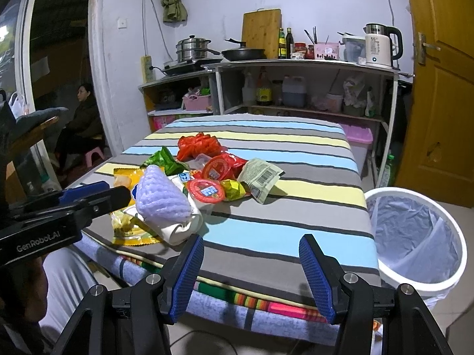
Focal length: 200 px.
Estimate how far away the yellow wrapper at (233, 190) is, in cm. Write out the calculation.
Real span ≈ 2.8 cm
Opposite edges: (231, 179), (236, 199)
Span in pixels = sqrt((236 - 231)^2 + (199 - 179)^2) = 21 px
Distance = focal length * real span / span in pixels = 200 * 2.8 / 21 = 26.7 cm
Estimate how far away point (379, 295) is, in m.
0.065
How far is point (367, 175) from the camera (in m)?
1.232
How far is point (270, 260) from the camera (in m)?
0.195
